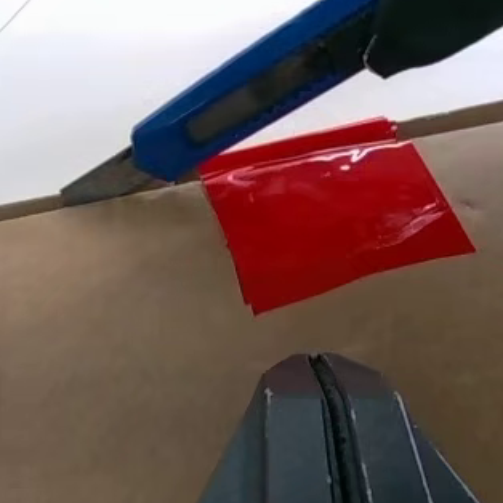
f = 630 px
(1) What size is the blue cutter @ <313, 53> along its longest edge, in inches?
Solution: 3.0 inches
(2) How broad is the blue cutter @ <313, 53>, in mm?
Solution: 16 millimetres
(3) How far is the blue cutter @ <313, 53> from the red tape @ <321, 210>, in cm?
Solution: 3.3 centimetres
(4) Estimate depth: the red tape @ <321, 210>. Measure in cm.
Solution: 14.2 centimetres
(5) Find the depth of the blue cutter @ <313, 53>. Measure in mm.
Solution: 130 millimetres
